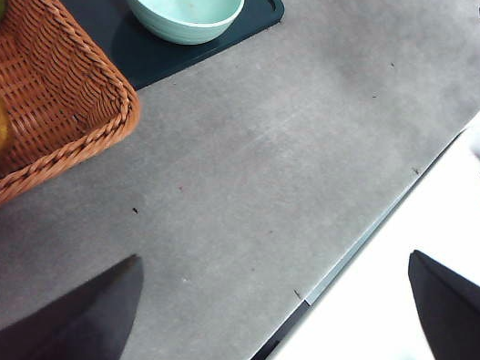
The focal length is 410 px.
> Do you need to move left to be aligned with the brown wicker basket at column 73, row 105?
Yes
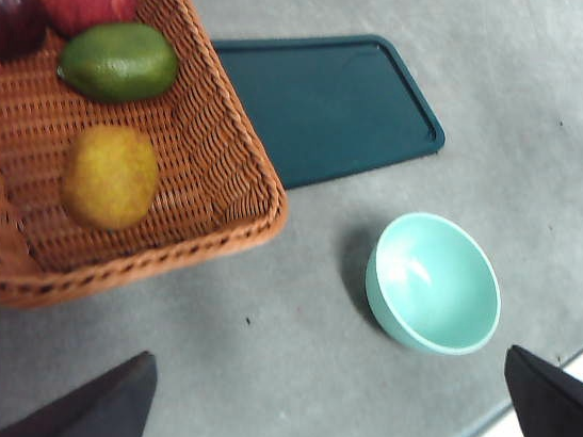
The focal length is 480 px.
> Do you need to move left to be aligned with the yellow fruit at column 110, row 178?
Yes
